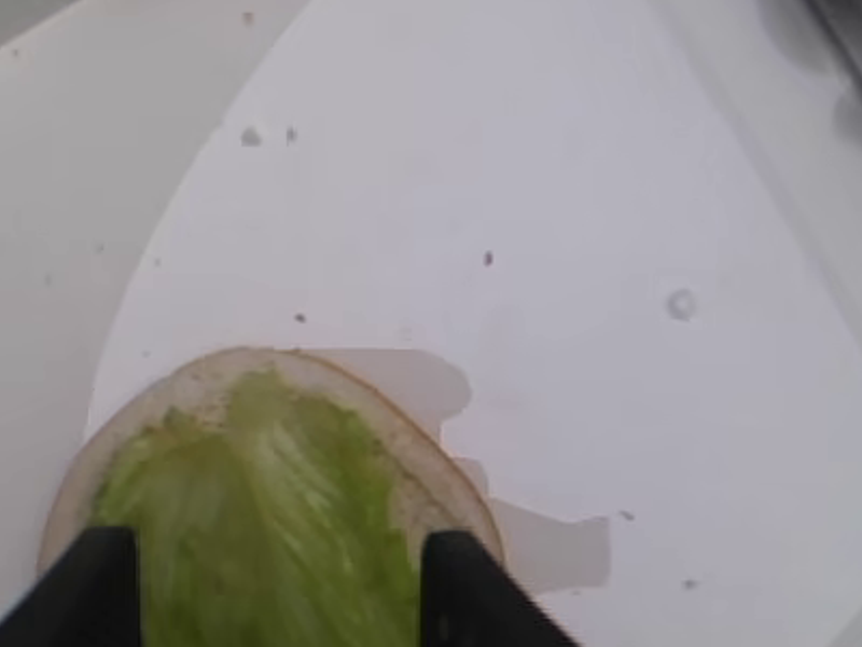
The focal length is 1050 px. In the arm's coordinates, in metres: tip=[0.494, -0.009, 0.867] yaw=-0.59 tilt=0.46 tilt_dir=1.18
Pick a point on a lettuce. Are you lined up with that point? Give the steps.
Lettuce: at (272, 639)
Where the gripper would land: (311, 489)
Error right in the image ≈ -0.006 m
Error up in the image ≈ -0.026 m
Image right, in the arm's axes = (cos(yaw), sin(yaw)) = (cos(-0.59), sin(-0.59)) = (0.831, -0.556)
Image up, in the arm's axes = (-sin(yaw), cos(yaw)) = (0.556, 0.831)
Move = error right × image right + error up × image up = -0.006 × (0.831, -0.556) + (-0.026) × (0.556, 0.831) = (-0.019, -0.018) m
New position = tip + move = (0.494, -0.009) + (-0.019, -0.018) = (0.475, -0.027) m
Length of the move = √((-0.019)² + (-0.018)²) = 0.026 m
Lined up (within 0.02 m)? 0.026 ≥ 0.02, so no
